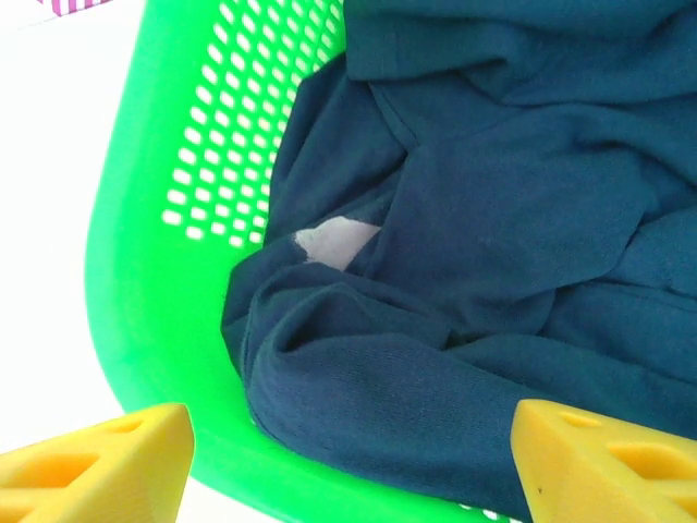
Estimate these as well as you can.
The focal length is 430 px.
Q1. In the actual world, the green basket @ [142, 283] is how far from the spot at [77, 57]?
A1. about 20.7cm

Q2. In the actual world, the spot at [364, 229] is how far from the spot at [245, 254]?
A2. about 5.1cm

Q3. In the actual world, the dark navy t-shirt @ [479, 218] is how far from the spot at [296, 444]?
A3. about 10.3cm

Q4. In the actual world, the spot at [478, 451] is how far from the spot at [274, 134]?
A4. about 13.7cm

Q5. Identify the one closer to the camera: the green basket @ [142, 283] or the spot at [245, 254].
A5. the green basket @ [142, 283]

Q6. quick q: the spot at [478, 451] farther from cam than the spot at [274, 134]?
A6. no

